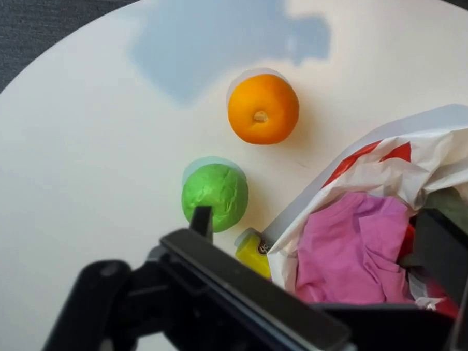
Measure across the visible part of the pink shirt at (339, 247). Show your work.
True size ≈ 11.7 cm
Edges: (297, 246), (400, 249)
Size in pixels = √((400 − 297)² + (249 − 246)²) = 103 px
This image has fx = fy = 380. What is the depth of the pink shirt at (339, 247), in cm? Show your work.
Distance from the camera = focal length × true size / size in pixels = 380 × 11.7 / 103 = 43.2 cm
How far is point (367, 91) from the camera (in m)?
0.423
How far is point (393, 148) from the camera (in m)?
0.423
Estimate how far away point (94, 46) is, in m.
0.426
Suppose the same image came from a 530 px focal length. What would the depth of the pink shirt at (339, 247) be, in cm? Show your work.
Distance from the camera = focal length × true size / size in pixels = 530 × 11.7 / 103 = 60.2 cm
